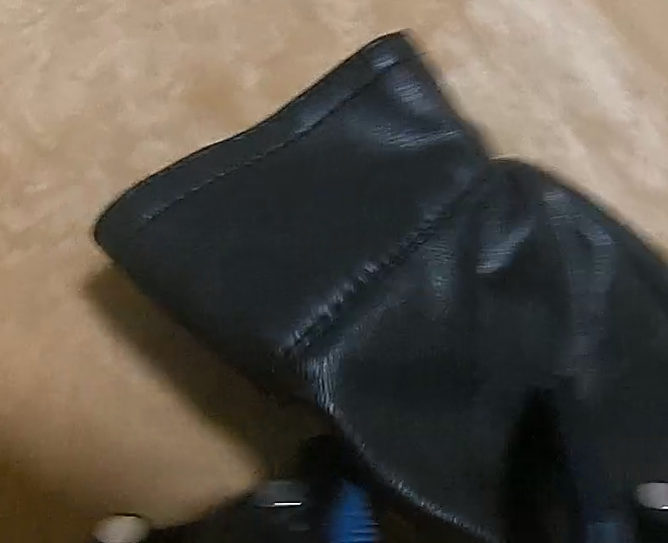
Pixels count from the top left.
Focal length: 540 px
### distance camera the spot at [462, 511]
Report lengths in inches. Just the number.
3.8

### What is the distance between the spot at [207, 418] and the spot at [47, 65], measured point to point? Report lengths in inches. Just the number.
4.2

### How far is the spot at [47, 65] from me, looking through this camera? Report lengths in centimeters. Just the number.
13.1

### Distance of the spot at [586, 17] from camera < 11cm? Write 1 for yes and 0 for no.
0

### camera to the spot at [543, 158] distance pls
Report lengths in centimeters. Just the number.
18.5

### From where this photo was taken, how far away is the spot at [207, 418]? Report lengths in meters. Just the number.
0.111

